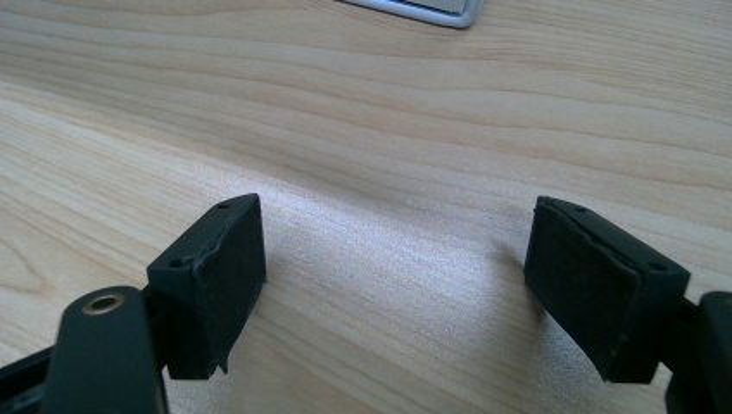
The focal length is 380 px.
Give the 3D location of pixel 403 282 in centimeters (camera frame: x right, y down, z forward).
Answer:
(1.0, 2.1, 10.3)

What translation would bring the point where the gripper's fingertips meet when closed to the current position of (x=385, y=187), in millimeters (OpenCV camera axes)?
(-2, -13, 4)

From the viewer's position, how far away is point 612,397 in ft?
0.29

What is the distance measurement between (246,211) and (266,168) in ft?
0.13

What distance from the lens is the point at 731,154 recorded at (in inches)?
4.88

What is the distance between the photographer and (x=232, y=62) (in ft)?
0.47

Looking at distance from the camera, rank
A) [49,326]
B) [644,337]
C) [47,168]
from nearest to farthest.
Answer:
1. [644,337]
2. [49,326]
3. [47,168]

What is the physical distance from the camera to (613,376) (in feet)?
0.22

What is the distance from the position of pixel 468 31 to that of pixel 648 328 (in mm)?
127

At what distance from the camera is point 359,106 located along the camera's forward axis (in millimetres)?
132

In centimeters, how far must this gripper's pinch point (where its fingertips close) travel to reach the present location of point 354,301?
2.5

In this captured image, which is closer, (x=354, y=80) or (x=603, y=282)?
(x=603, y=282)

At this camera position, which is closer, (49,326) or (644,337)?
(644,337)

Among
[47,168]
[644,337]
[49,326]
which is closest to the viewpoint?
[644,337]

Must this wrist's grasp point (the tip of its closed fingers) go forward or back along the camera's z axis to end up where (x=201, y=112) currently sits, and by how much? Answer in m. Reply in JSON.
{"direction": "forward", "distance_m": 0.018}

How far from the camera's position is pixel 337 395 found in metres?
0.09

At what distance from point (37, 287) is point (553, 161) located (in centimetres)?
15.6

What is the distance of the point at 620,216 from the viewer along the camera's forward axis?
0.369 feet

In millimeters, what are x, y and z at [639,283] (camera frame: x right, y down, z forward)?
(44, 13, 60)

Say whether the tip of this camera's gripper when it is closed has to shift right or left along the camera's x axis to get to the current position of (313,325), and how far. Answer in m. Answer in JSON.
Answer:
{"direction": "left", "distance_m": 0.022}

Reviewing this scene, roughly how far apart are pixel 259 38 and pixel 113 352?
0.13 meters

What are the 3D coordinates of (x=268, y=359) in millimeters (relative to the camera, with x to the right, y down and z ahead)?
(-24, 38, 93)

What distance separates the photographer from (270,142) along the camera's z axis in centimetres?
12.5

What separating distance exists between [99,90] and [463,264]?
0.462ft

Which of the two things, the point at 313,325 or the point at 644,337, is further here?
the point at 313,325

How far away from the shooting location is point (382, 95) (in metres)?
0.14
